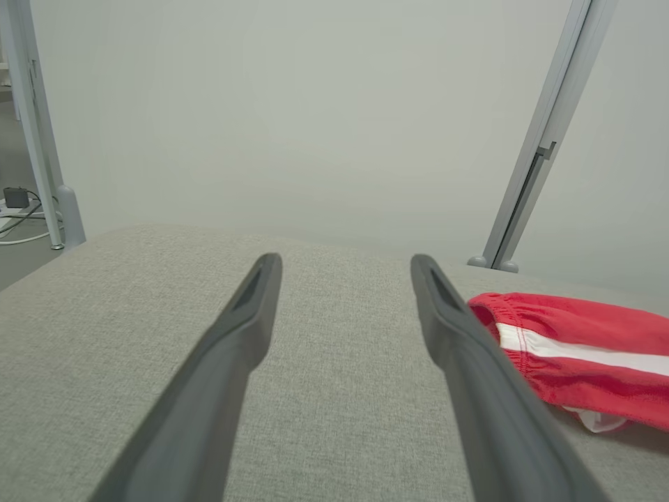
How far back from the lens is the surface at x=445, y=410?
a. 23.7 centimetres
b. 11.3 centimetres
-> a.
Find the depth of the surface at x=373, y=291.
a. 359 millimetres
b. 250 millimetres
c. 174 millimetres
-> a.
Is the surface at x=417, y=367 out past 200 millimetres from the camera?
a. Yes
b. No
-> a.
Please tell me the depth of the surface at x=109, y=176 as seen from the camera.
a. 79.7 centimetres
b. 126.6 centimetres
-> a.
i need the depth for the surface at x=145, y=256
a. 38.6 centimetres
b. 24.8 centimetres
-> a.
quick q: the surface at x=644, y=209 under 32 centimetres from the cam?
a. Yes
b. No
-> b.
